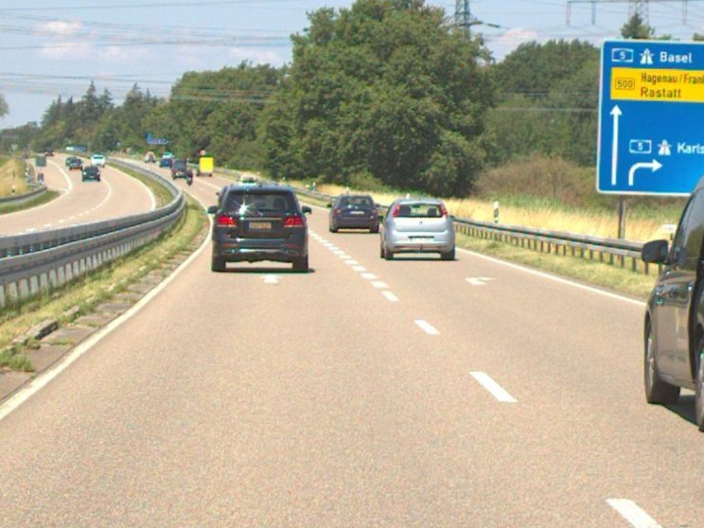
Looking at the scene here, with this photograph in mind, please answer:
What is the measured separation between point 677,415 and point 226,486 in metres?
6.09

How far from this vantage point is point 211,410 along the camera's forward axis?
21808 mm

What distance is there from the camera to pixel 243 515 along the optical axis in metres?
15.0

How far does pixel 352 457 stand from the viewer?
1831cm

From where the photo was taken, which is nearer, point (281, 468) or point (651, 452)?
point (281, 468)

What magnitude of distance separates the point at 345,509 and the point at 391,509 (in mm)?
229

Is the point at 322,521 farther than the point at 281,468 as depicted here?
No

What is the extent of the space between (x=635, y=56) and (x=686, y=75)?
124 cm

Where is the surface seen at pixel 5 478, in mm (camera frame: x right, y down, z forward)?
(-1797, 1102, 16798)

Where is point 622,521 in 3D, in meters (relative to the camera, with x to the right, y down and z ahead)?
(1.25, 1.18, 14.95)

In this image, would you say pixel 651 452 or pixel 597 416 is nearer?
pixel 651 452

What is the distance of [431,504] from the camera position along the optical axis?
51.5 feet

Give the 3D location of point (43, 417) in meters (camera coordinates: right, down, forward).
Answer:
(-2.00, 0.99, 20.98)

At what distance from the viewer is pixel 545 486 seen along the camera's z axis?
1668 centimetres

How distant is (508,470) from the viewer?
17604mm

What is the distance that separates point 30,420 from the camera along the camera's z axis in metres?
20.8

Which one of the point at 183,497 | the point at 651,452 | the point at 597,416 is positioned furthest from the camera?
the point at 597,416

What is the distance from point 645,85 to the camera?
74.5 meters

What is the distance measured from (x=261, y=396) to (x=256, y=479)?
645 centimetres

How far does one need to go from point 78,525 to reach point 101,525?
11 cm

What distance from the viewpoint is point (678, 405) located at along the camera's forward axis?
2298 centimetres

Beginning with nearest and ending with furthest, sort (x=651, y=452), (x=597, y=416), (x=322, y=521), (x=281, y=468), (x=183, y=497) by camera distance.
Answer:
1. (x=322, y=521)
2. (x=183, y=497)
3. (x=281, y=468)
4. (x=651, y=452)
5. (x=597, y=416)

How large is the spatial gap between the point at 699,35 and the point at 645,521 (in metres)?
60.2
